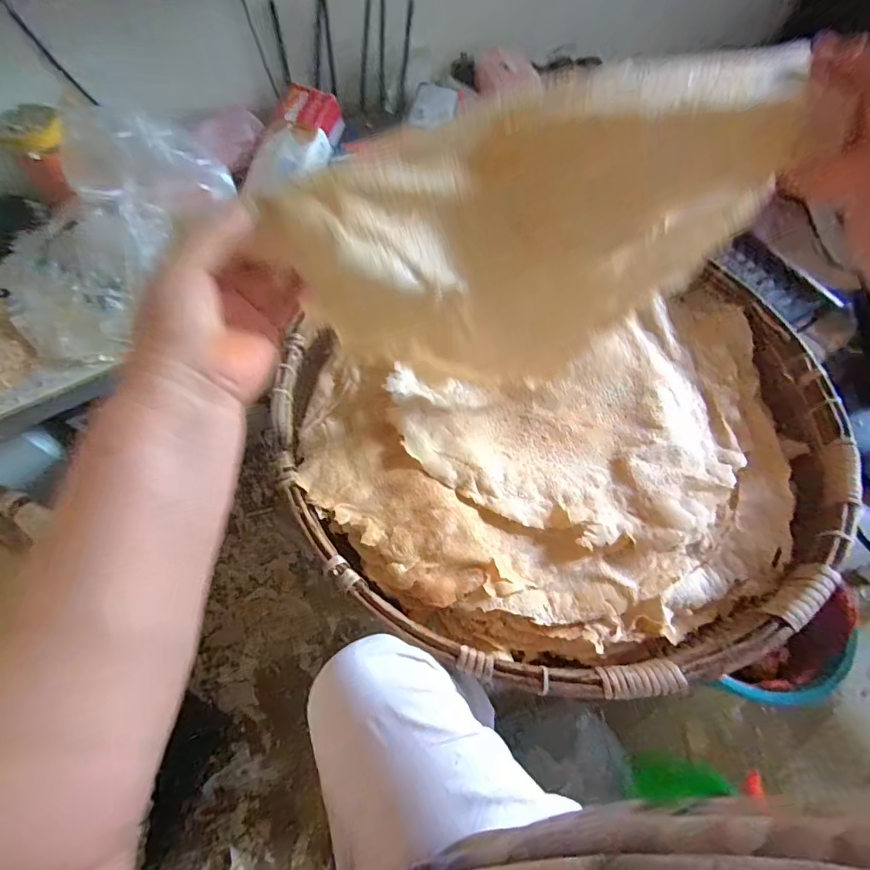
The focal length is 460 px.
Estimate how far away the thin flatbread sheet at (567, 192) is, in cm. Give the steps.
Opposite edges: (261, 255), (810, 63)
Actual span ≈ 55.9 cm
Apparent span = √((810 - 261)² + (255 - 63)²) = 582 px
Distance from the camera = focal length · actual span / apparent span = 460 · 55.9 / 582 = 44.2 cm
